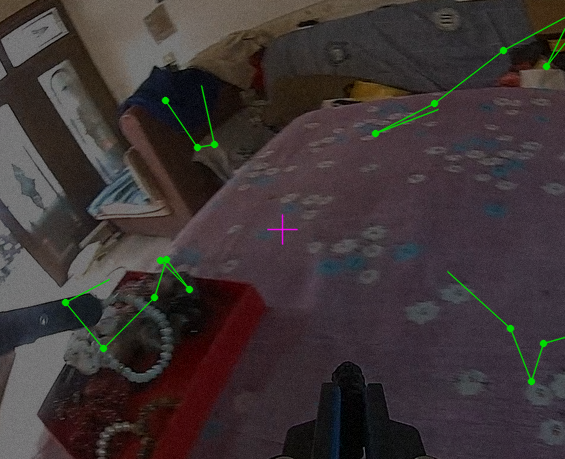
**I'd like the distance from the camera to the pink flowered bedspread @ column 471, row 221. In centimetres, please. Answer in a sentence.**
As far as I can tell, the pink flowered bedspread @ column 471, row 221 is 32.5 cm from the camera.

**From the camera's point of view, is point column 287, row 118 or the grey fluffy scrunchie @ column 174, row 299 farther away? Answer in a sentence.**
Checking the grey fluffy scrunchie @ column 174, row 299 against point column 287, row 118, the farther from the camera turns out to be point column 287, row 118.

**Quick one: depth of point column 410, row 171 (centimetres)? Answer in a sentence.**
Looking through the camera, point column 410, row 171 is about 43.8 cm away.

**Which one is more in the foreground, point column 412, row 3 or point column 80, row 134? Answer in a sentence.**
The nearer to the camera, of point column 412, row 3 and point column 80, row 134, is point column 412, row 3.

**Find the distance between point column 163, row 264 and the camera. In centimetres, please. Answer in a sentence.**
The camera sees point column 163, row 264 at a depth of 52.2 cm.

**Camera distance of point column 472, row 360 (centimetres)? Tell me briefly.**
Point column 472, row 360 sits 21.9 cm from the camera.

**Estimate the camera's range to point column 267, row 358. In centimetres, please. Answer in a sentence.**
In this image, the depth of point column 267, row 358 is roughly 30.5 cm.

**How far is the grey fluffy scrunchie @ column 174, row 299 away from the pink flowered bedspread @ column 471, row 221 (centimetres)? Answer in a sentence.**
The vector from the grey fluffy scrunchie @ column 174, row 299 to the pink flowered bedspread @ column 471, row 221 has a length of 30.8 cm.

